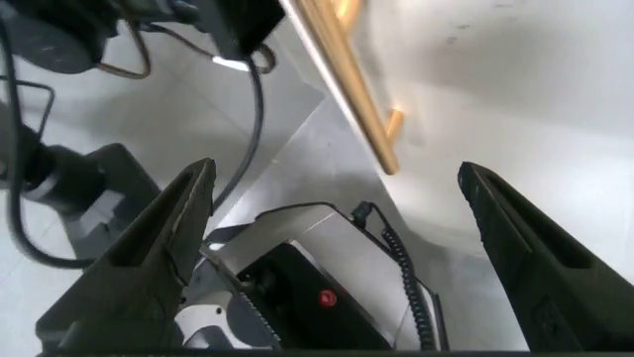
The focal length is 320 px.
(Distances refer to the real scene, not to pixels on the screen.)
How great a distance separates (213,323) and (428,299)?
41.8 centimetres

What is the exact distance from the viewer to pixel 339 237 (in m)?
0.733

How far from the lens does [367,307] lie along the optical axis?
0.674 metres

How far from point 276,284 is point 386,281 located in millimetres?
234

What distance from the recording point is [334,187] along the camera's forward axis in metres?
0.843

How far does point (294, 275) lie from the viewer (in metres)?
0.703

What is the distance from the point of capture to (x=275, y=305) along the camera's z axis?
668 millimetres

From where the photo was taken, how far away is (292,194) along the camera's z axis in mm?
900

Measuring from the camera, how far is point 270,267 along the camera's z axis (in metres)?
0.716

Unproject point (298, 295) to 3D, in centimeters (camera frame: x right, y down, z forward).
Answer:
(-3.8, 24.8, 69.0)

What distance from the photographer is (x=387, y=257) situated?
69.4cm

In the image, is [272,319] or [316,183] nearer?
[272,319]

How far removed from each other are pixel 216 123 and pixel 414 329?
61.3 centimetres

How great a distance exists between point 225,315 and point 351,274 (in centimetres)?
29.0

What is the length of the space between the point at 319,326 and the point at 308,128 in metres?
0.512

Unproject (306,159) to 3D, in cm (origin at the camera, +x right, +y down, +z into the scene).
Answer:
(-2.7, -5.4, 90.1)

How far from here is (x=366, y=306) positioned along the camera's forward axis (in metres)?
0.675

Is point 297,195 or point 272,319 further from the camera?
point 297,195

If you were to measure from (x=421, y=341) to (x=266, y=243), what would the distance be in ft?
1.259

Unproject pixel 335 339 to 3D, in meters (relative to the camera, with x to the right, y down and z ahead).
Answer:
(0.038, 0.325, 0.652)
